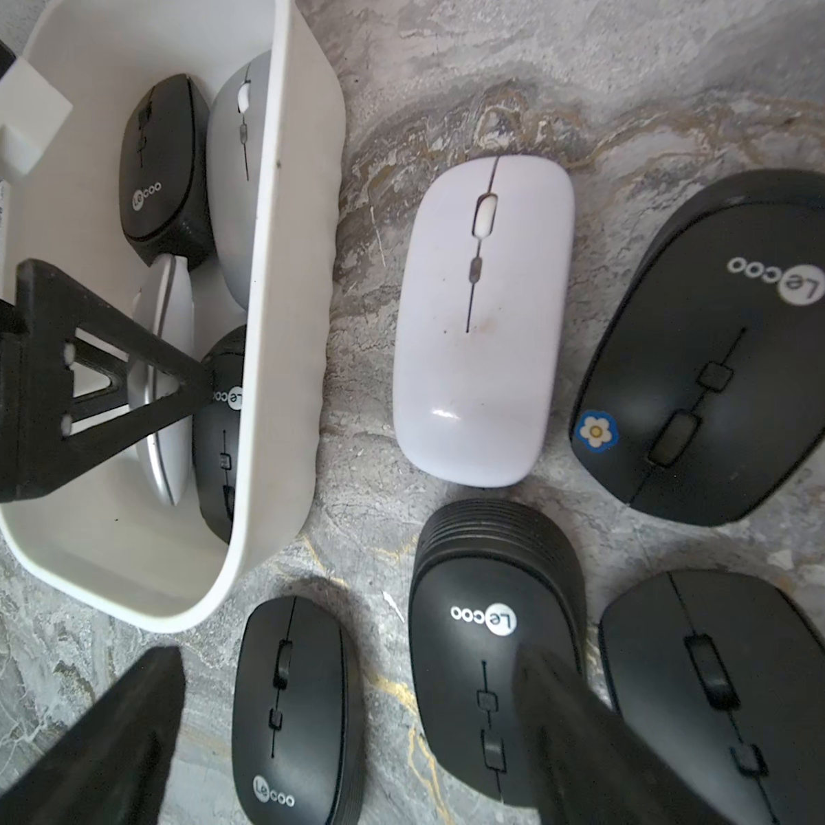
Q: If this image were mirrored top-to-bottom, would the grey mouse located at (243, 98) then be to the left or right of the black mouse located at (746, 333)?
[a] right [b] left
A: b
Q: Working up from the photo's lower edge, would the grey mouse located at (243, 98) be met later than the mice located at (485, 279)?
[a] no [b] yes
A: b
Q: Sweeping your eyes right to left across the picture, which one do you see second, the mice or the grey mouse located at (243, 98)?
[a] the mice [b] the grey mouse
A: b
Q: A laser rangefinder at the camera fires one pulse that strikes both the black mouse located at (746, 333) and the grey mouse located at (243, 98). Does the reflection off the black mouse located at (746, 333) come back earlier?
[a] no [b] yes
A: b
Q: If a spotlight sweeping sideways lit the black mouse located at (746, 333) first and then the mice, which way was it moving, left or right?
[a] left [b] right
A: a
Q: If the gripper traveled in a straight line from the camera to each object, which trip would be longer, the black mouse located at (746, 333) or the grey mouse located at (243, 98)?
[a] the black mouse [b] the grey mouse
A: b
